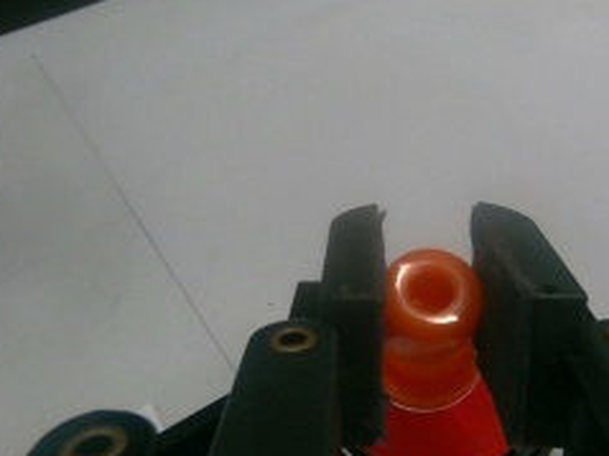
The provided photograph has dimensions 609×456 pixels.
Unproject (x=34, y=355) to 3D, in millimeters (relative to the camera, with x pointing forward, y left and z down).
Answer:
(201, 90, 43)

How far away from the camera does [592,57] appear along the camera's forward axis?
257mm

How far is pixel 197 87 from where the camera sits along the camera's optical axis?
308 mm

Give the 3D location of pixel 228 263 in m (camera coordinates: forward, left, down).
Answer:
(0.212, 0.027, 0.013)

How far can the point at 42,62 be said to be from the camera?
36.3cm

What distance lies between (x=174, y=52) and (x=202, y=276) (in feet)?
0.607

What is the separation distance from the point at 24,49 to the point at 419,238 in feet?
1.012

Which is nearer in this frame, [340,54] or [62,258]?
[62,258]

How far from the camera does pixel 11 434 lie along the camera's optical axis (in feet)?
0.594

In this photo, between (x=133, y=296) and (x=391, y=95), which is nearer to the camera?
(x=133, y=296)

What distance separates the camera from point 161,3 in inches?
15.58

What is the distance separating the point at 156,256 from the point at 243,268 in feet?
0.122

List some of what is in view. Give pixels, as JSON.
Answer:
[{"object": "small orange bottle", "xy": [431, 327]}]

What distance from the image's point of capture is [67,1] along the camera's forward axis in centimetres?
46.1

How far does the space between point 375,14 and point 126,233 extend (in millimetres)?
199

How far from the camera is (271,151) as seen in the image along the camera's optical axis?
255mm

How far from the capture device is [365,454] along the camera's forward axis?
0.450 ft

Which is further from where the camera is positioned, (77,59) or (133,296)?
(77,59)
